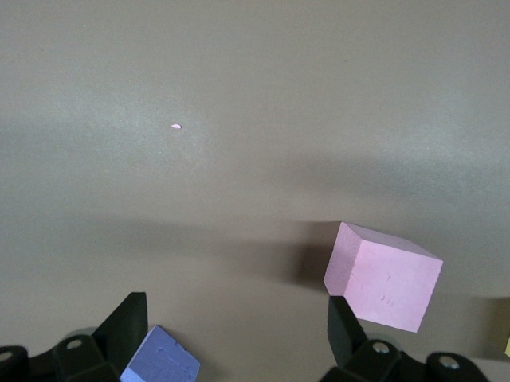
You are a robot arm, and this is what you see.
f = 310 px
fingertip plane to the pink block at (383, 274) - 0.062 meters.
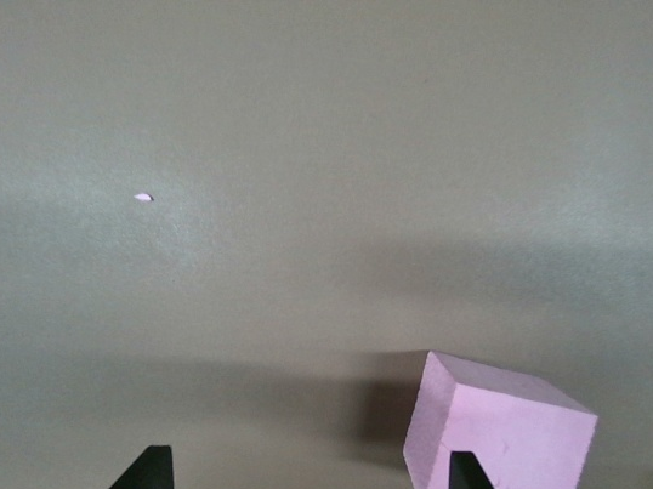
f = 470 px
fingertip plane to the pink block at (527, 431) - 0.035 meters.
